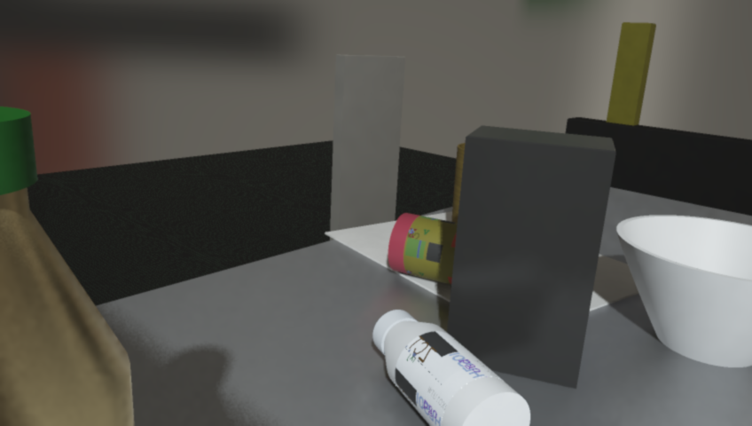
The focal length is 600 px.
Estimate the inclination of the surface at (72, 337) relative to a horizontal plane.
roughly 66°
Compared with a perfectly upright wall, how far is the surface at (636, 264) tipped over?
roughly 26°
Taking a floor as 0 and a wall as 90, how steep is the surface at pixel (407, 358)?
roughly 57°
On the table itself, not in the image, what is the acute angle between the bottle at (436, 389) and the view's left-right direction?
roughly 65°
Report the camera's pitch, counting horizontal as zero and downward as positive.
roughly 16°
